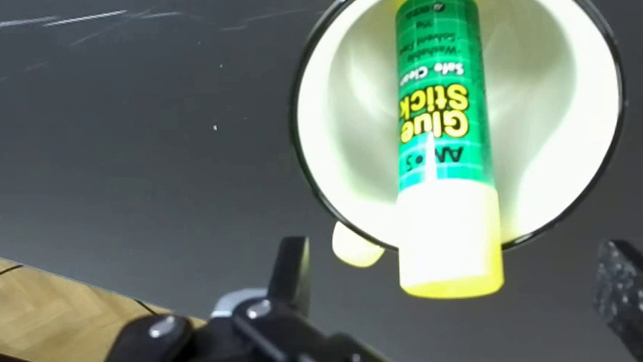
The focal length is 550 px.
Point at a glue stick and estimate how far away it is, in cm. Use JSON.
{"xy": [448, 207], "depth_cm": 16.0}
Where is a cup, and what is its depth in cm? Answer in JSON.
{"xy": [551, 61], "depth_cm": 18.4}
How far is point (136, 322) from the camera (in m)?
0.107
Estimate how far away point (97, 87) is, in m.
0.258
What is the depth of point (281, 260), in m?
0.140
